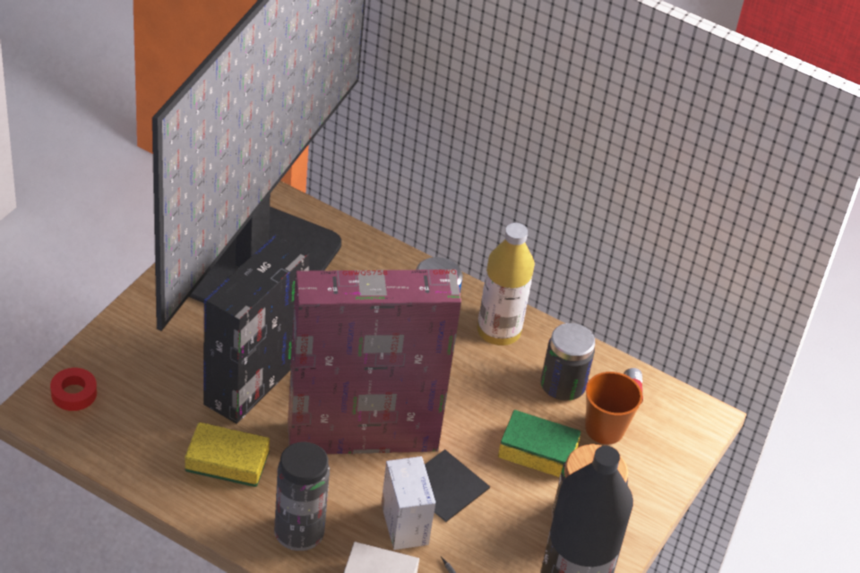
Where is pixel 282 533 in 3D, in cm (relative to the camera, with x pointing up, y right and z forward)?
(-31.3, -18.7, 229.5)

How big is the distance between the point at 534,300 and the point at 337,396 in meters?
0.639

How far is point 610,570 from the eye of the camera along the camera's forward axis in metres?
2.179

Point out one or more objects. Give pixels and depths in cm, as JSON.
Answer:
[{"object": "monitor", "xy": [246, 143], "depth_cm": 240.4}, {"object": "sponge", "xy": [537, 442], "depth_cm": 243.2}]

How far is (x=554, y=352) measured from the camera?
97.74 inches

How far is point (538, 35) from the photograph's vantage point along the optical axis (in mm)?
2564

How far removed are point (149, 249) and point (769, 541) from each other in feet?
4.461

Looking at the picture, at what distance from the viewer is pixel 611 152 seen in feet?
8.606

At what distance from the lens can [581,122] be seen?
2619 mm

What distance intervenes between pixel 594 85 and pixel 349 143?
506 millimetres

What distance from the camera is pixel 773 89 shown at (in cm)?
240.2

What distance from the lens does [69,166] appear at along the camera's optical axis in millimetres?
3826

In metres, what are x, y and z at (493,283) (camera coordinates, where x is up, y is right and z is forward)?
(0.004, 0.088, 2.518)

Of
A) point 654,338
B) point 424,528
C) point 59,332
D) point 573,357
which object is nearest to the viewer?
point 424,528

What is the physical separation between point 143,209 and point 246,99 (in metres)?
1.460

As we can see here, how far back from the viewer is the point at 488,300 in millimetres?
2546

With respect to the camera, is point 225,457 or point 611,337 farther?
point 611,337

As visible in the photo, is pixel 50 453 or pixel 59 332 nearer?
pixel 50 453
